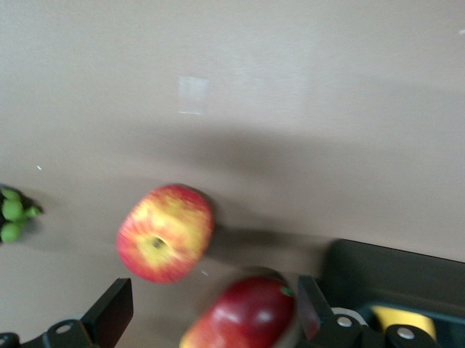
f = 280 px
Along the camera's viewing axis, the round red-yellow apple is 8 inches out.
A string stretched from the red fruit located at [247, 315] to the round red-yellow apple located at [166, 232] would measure 4 inches.
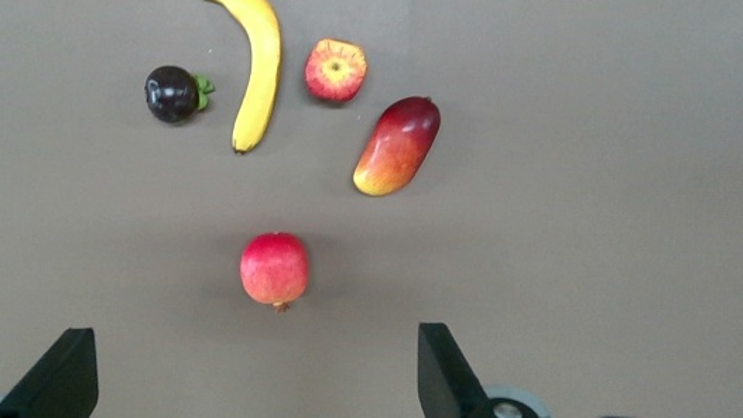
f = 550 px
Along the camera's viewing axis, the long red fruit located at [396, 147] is 23 inches out.
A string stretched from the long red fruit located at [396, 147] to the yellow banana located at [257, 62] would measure 7 inches.
